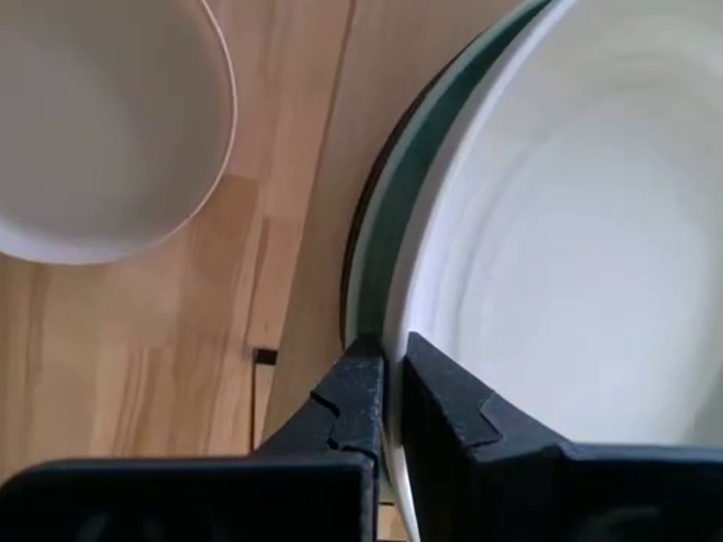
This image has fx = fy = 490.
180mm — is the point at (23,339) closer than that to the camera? no
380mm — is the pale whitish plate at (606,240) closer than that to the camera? yes
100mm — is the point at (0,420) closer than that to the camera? no
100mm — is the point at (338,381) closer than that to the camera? yes
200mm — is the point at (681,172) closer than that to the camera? yes
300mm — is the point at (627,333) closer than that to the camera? yes
